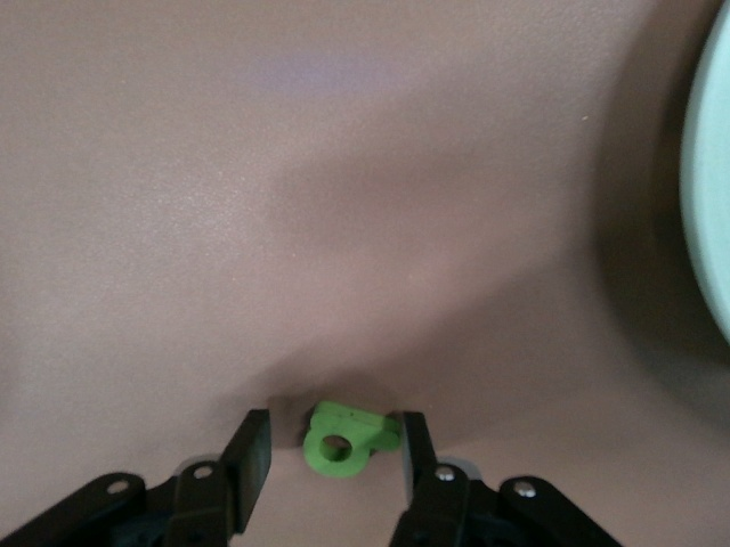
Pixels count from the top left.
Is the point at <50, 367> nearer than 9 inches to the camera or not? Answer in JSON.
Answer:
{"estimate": true}
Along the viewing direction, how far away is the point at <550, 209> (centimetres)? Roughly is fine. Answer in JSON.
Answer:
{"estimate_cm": 14}
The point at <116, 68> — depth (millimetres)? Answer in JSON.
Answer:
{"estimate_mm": 139}
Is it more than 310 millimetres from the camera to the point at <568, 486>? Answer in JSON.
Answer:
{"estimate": false}
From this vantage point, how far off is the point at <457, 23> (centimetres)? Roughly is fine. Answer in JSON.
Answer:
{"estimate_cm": 13}
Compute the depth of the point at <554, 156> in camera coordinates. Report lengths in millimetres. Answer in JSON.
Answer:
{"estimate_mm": 141}
